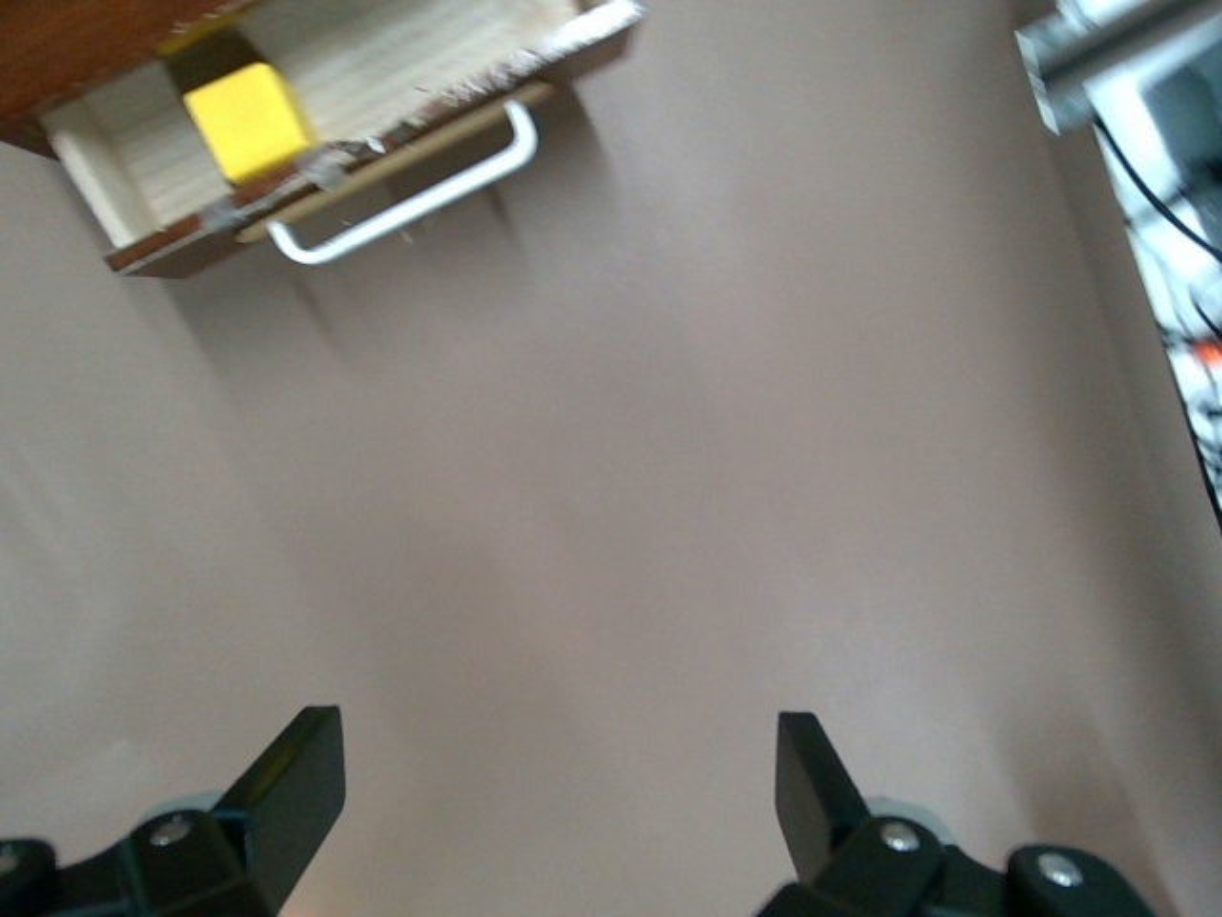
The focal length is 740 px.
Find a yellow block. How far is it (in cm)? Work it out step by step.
Location: (249, 115)
Endpoints: (207, 142), (292, 99)
Size in the image = √((292 − 207)² + (142 − 99)²) = 95 px
Actual size ≈ 5.4 cm
Distance from the camera = focal length × actual size / size in the image = 740 × 5.4 / 95 = 42.1 cm
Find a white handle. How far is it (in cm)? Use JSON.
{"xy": [503, 163], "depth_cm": 45.2}
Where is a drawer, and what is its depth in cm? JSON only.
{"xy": [405, 85], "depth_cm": 46.0}
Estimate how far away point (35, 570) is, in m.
0.616
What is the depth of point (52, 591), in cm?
62.1
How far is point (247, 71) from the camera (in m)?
0.409
